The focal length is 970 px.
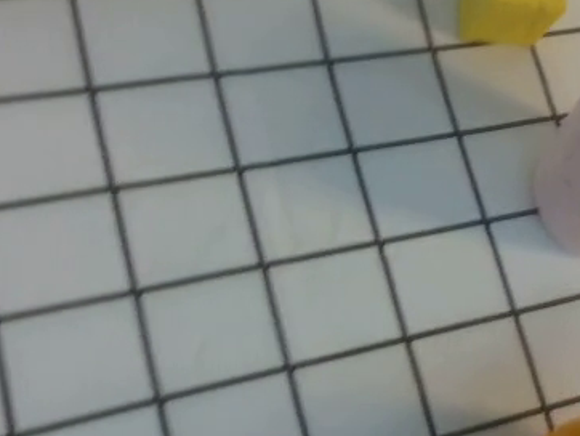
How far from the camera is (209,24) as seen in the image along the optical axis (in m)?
0.446

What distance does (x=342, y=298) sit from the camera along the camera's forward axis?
1.331 feet

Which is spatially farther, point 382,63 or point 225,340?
point 382,63

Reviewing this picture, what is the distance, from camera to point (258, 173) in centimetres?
42.2

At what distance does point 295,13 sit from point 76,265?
0.513 ft

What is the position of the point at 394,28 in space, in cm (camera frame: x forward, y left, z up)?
(46.5, -5.0, 8.9)

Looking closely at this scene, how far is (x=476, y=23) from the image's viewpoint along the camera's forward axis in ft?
1.487

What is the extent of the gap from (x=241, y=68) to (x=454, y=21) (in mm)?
108

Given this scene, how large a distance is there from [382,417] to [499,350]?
6.2 centimetres

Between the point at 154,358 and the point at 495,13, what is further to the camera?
the point at 495,13

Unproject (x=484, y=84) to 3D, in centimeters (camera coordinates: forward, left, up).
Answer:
(46.2, -9.2, 6.3)

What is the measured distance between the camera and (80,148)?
1.350ft

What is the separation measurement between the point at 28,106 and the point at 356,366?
170 millimetres

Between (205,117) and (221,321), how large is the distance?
9.2 cm

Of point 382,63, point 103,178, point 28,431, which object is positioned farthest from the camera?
point 382,63

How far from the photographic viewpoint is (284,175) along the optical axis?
1.389 feet

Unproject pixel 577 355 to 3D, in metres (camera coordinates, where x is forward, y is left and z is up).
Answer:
(0.415, -0.126, -0.060)

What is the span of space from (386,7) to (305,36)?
0.045 meters

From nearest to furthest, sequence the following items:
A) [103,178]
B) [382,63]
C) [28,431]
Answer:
1. [28,431]
2. [103,178]
3. [382,63]

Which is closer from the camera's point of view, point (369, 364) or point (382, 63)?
point (369, 364)

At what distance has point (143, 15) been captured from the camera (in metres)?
0.441

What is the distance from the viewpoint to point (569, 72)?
18.65 inches

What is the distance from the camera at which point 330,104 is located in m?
0.442
